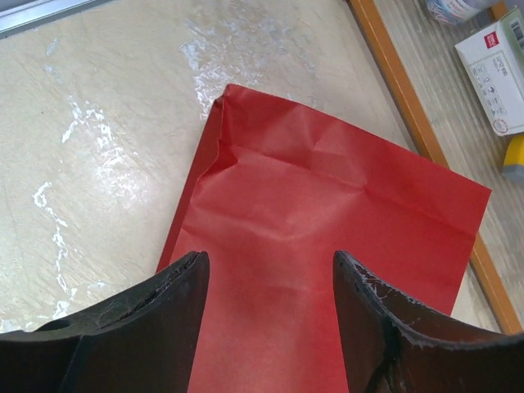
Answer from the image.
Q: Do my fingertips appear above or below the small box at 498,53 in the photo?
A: In the photo, the fingertips are below the small box at 498,53.
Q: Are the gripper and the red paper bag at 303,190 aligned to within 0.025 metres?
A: No
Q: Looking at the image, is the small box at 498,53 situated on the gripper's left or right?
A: Right, I think.
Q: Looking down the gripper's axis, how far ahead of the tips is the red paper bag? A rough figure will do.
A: I'd say 0.09 metres.
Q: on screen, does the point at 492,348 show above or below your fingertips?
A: In the picture, the point at 492,348 is below the fingertips.
